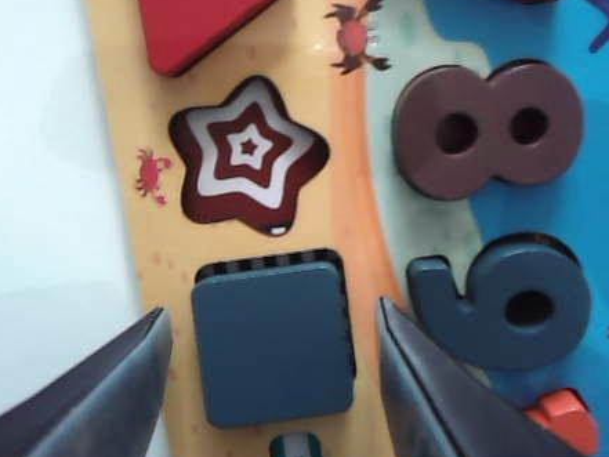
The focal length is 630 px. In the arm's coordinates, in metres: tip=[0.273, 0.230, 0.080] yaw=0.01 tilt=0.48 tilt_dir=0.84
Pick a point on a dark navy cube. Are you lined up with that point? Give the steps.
Dark navy cube: pixel (275, 343)
Where the gripper would land: (271, 320)
Offset right in the image ≈ 0.002 m
Offset up in the image ≈ -0.006 m
Image right, in the arm's axes = (cos(yaw), sin(yaw)) = (cos(0.01), sin(0.01)) = (1.000, 0.010)
Image up, in the arm's axes = (-sin(yaw), cos(yaw)) = (-0.010, 1.000)
Move = offset right × image right + offset up × image up = 0.002 × (1.000, 0.010) + (-0.006) × (-0.010, 1.000) = (0.002, -0.006) m
New position = tip + move = (0.273, 0.230) + (0.002, -0.006) = (0.275, 0.224) m
Distance to move = √(0.002² + (-0.006)²) = 0.006 m
Lined up (within 0.02 m)? 0.006 < 0.02, so yes
